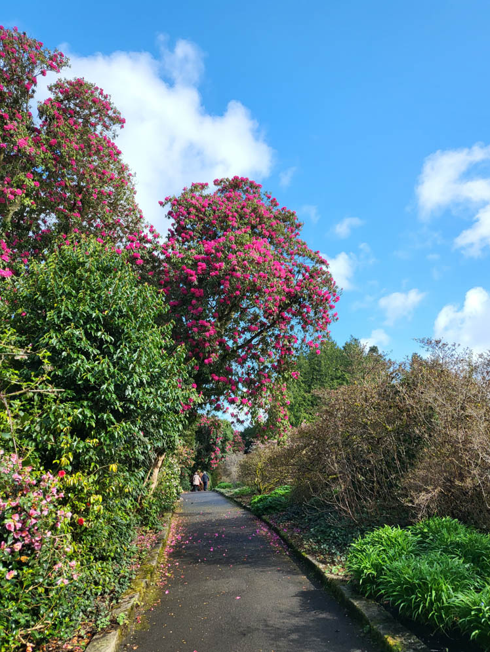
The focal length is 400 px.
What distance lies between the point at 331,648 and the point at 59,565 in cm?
255

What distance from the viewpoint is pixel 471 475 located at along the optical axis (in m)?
5.02

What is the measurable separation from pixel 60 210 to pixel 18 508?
9210mm

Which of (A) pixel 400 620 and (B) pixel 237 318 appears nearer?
(A) pixel 400 620

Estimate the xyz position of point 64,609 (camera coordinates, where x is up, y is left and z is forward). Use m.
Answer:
(-2.44, 1.55, 3.41)

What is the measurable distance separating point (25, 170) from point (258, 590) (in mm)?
10619

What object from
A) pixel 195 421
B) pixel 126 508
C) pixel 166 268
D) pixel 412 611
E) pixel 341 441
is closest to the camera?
pixel 412 611

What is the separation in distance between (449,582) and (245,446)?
132 feet

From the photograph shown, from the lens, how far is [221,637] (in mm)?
3965

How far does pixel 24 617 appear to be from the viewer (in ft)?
9.99

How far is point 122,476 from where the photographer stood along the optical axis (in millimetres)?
4851

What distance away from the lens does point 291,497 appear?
10160mm

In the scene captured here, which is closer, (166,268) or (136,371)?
(136,371)

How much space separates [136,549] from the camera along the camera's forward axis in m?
5.69

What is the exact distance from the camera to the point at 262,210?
11.5 m

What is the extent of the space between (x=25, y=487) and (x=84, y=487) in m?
1.04

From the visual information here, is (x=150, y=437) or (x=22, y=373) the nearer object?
(x=22, y=373)

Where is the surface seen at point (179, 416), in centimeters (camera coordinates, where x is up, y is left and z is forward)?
(-145, 105, 634)

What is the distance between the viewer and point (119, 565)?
4882 mm

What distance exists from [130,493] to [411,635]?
3.58 metres

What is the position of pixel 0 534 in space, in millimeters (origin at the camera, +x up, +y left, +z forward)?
(-1654, 1936, 3143)

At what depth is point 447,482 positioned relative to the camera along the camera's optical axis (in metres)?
5.40

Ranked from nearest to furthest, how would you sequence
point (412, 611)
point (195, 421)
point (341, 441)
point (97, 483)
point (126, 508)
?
point (412, 611), point (97, 483), point (126, 508), point (341, 441), point (195, 421)
